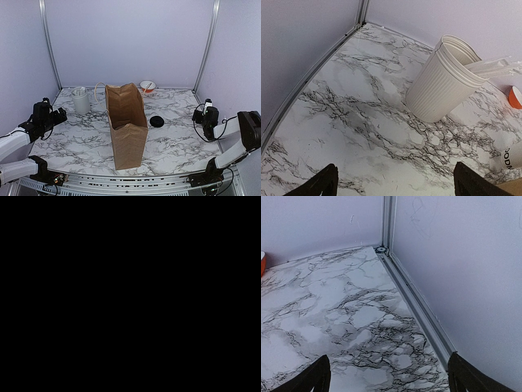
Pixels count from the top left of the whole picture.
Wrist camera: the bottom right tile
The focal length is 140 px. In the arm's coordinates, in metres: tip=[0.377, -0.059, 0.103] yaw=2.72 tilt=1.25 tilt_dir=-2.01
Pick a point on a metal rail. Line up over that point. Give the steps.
Metal rail: pixel (414, 298)
Where the gripper would land: (385, 383)
Error right in the picture ≈ 0.058 m
Error up in the picture ≈ 0.171 m
Picture right, in the arm's axes = (cos(yaw), sin(yaw)) = (cos(2.72), sin(2.72)) = (-0.912, 0.409)
Picture up, in the arm's axes = (-sin(yaw), cos(yaw)) = (-0.409, -0.912)
Move = error right · picture right + error up · picture up = 0.058 · (-0.912, 0.409) + 0.171 · (-0.409, -0.912) = (-0.123, -0.132) m
Target = tip + move = (0.377, -0.059) + (-0.123, -0.132) = (0.254, -0.191) m
Length of the move = √((-0.123)² + (-0.132)²) = 0.180 m
Lined up before the move (within 0.02 m)? 0.180 ≥ 0.02, so no
